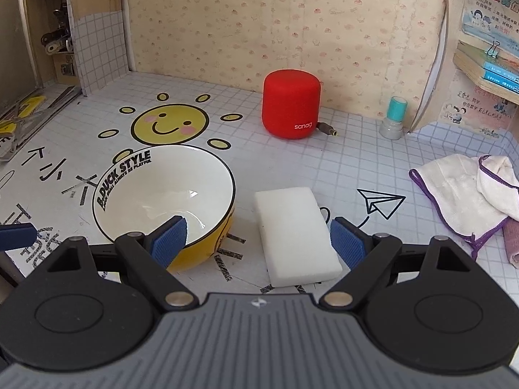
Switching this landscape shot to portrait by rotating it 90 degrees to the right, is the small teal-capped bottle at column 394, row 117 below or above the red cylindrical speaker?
below
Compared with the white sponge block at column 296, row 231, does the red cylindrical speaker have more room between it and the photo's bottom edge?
yes
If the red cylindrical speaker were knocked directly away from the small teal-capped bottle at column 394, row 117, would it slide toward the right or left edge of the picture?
left
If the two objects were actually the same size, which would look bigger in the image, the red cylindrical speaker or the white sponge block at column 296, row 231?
the white sponge block
